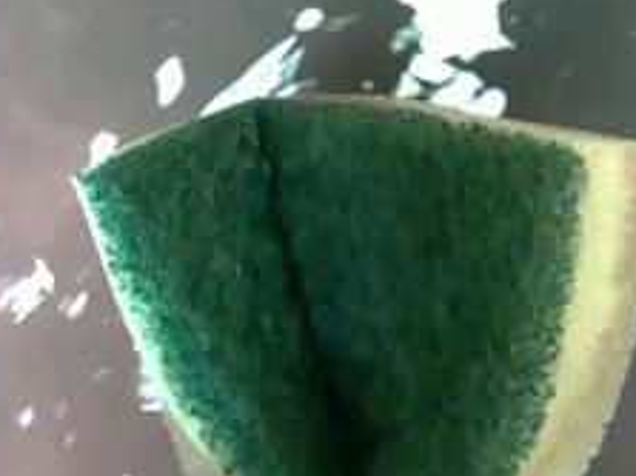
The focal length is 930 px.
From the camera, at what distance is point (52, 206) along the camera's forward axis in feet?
0.548

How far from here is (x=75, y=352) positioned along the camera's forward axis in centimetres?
17.2

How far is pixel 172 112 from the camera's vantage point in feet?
0.534

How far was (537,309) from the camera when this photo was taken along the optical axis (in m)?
0.088

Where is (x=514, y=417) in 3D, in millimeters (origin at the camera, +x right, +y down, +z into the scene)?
(19, 17, 86)

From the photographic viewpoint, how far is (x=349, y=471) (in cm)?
8.6

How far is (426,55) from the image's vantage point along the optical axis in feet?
0.516

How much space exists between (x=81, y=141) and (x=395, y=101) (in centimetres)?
5.5

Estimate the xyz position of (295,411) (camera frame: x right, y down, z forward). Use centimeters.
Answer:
(-0.2, 1.7, 8.9)

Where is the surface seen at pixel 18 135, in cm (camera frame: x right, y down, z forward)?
(-5.2, -1.8, 16.5)

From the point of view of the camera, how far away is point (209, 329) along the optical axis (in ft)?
0.301

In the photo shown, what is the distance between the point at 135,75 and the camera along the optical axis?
0.531 ft

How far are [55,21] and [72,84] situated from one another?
11 millimetres

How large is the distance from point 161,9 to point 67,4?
1.6 centimetres

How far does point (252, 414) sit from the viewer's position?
0.089 meters

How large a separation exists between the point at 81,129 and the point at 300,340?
0.088 meters
